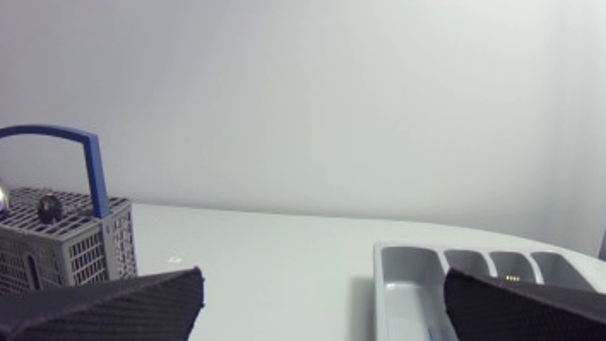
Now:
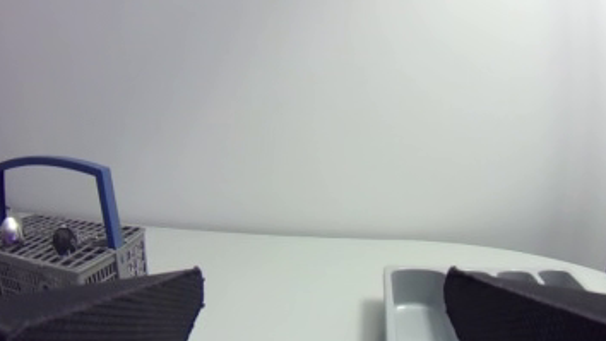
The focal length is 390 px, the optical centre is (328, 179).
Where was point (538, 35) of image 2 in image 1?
[534, 20]
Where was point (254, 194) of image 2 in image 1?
[244, 171]
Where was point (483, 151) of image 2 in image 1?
[476, 134]
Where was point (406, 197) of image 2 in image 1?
[397, 178]
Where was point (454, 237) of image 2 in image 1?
[445, 219]
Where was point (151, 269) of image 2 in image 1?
[139, 247]
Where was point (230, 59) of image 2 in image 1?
[223, 34]
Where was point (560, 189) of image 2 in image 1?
[553, 175]
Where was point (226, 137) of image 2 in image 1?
[217, 113]
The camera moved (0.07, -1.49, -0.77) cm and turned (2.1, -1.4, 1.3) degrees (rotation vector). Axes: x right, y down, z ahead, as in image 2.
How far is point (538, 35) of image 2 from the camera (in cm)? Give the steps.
In image 1: (534, 20)
Lens distortion: too large to triangulate
Depth: about 73.7 cm
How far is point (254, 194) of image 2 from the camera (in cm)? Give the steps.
In image 1: (244, 171)
Lens distortion: small
Corrected for the turn = (244, 171) rotated by (-2.1, 1.4, -1.3) degrees = (254, 187)
Disparity in y = 187 - 194 = -7 px, too small to triangulate
Depth: about 82.2 cm
